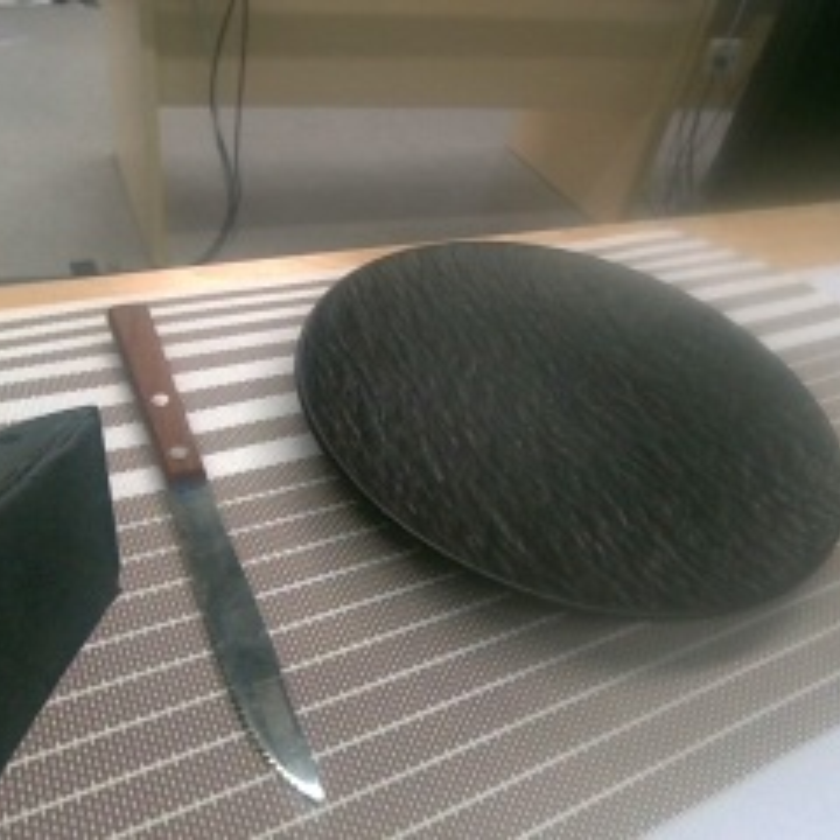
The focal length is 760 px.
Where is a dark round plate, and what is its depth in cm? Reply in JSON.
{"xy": [561, 421], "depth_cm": 29.6}
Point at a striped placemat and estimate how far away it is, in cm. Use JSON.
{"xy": [512, 715], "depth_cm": 21.0}
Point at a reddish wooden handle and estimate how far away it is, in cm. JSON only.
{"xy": [141, 348], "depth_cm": 28.9}
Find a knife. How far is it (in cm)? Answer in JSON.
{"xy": [243, 649], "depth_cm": 20.9}
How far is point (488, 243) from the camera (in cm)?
36.7
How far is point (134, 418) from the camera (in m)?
0.27
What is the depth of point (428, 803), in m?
0.19
